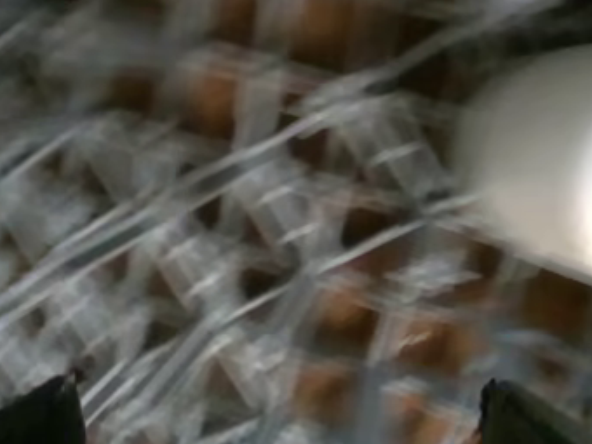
Could you estimate how far the point at (x=368, y=61) is from the camera (cm)? Roughly is fine. Answer: 22 cm.
What's the distance between the point at (x=324, y=333) and the grey rack seen at (x=166, y=237) (cm)? Roughly is fine. Answer: 8 cm.
The grey rack seen at (x=166, y=237) — depth (cm)? Roughly is fine. Answer: 25 cm.
At what distance from the camera does the point at (x=26, y=169) appear (cm)? Roughly is fine. Answer: 26 cm.
